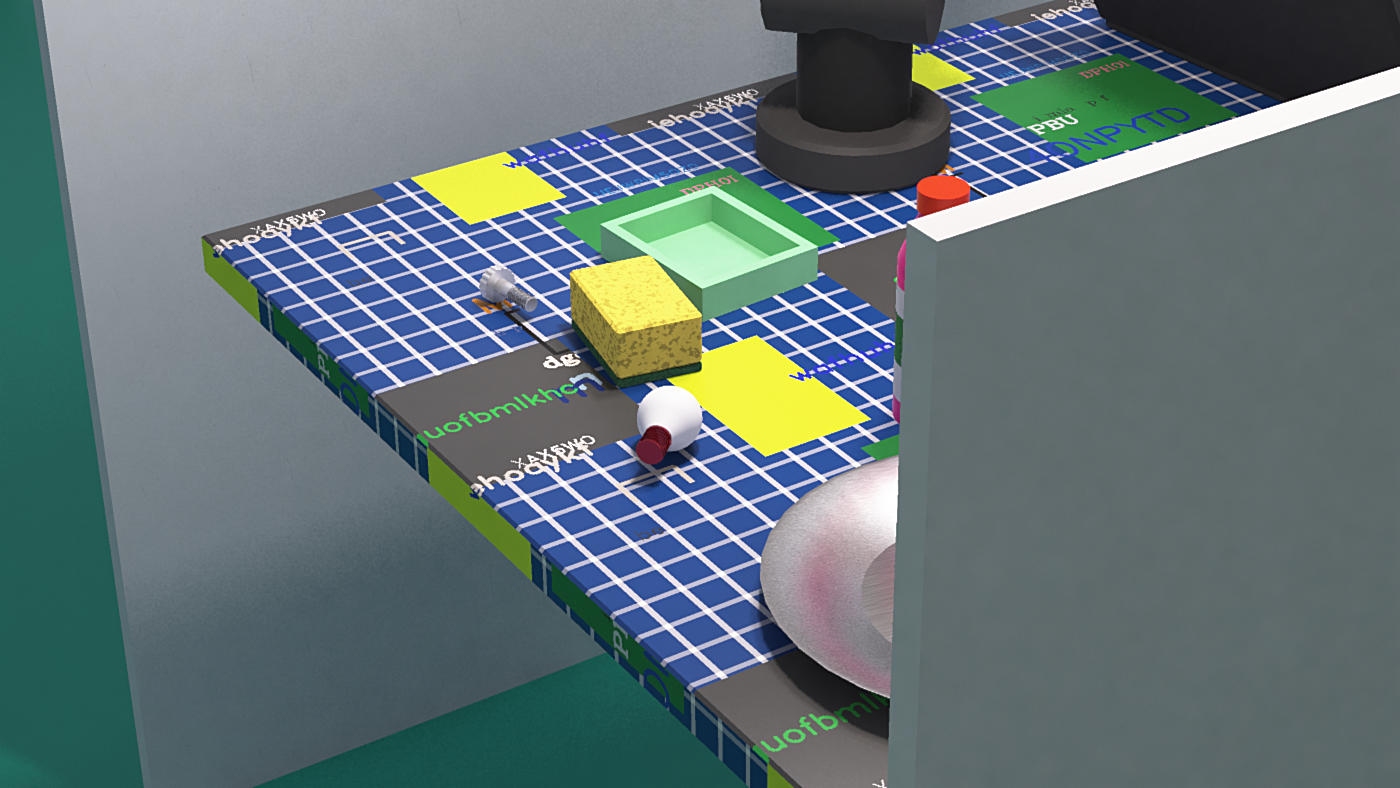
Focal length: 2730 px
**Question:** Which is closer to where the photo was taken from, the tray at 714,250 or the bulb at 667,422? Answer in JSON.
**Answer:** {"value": "bulb"}

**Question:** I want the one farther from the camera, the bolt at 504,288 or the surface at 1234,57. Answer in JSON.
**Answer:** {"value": "surface at 1234,57"}

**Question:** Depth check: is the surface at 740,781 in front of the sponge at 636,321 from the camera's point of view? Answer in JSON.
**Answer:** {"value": false}

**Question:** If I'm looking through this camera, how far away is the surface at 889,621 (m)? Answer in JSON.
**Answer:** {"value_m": 1.44}

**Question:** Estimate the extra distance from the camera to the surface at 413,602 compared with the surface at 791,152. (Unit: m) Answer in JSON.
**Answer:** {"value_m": 0.51}

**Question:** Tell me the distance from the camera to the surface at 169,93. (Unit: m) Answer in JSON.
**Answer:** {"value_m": 2.04}

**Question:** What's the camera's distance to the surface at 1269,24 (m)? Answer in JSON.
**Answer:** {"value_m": 1.93}

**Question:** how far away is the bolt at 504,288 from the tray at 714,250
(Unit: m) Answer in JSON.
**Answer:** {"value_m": 0.15}

